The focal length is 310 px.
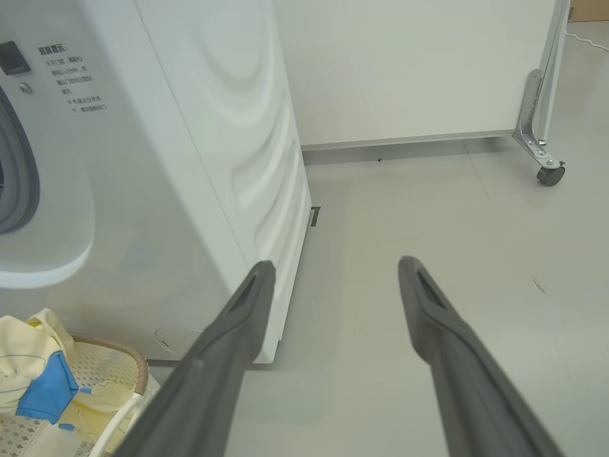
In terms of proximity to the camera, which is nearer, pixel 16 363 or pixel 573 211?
pixel 16 363

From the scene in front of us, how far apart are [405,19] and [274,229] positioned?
582 millimetres

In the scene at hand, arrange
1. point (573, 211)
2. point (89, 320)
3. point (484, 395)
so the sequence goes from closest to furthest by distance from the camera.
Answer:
point (484, 395), point (89, 320), point (573, 211)

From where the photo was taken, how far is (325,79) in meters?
0.810

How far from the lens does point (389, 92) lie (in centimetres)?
80.7

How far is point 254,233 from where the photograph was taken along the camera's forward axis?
1.416 feet

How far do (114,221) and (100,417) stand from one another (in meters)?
0.282

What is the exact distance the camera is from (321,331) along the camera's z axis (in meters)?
0.547

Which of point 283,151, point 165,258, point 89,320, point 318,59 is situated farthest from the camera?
point 318,59

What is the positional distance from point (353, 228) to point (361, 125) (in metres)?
0.325

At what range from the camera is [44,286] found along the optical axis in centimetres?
42.4

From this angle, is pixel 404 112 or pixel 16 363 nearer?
pixel 16 363

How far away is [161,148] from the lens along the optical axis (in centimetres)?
26.0

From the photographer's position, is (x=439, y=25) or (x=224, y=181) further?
(x=439, y=25)

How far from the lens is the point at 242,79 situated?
0.400m

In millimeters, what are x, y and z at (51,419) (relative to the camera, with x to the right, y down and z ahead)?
(-275, 207, 360)

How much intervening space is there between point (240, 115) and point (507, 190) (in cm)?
67.2

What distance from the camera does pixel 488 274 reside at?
0.564m

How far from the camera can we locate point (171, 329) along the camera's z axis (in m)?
0.453

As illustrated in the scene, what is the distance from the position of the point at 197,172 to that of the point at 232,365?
0.255 metres

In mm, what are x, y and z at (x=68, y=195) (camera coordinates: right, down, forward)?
(-229, -32, 328)

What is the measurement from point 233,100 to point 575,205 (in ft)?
2.475

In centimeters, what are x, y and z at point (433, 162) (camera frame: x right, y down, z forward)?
(37.7, -19.2, 89.0)
